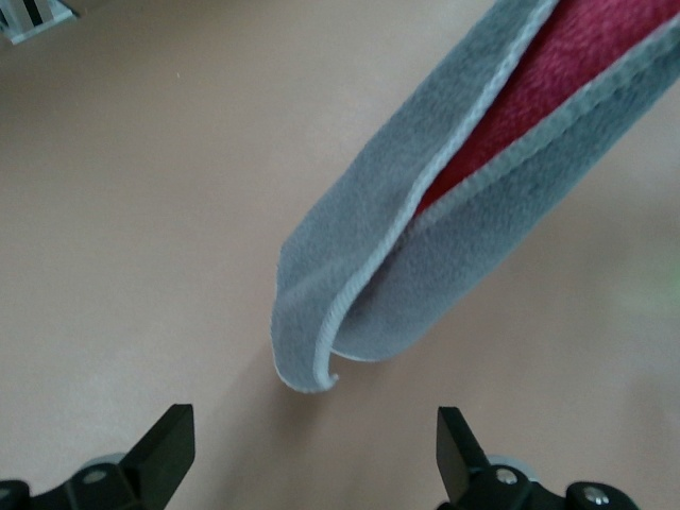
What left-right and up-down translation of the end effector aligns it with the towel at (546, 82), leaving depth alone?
Right 6.7 cm, then up 11.5 cm.

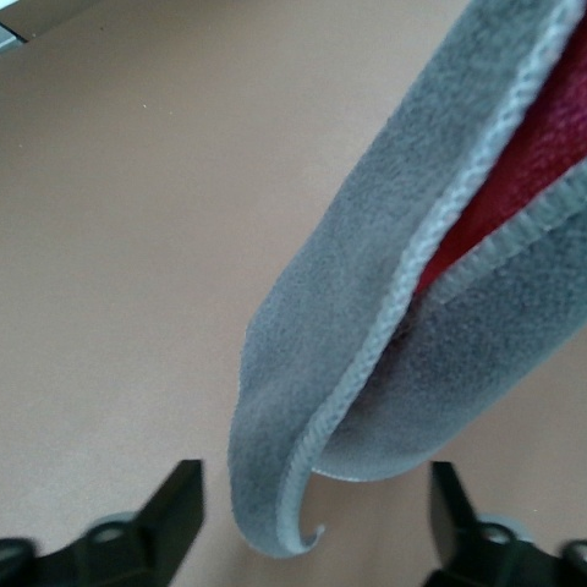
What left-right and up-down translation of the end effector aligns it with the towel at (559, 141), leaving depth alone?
Right 4.7 cm, then up 9.7 cm.

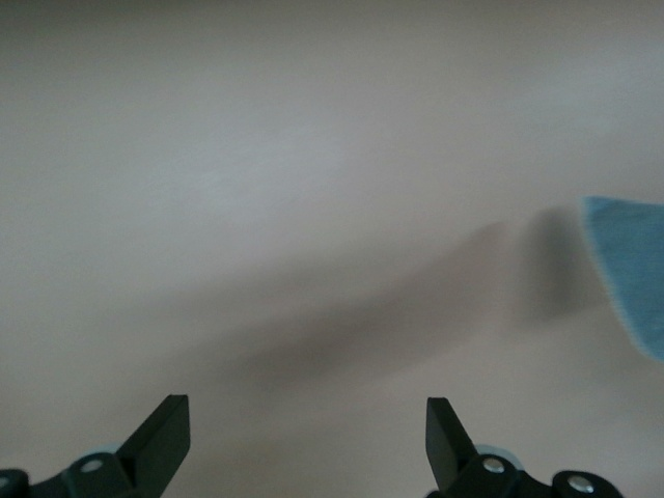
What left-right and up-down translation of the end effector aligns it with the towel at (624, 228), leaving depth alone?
Right 31.8 cm, then up 6.5 cm.

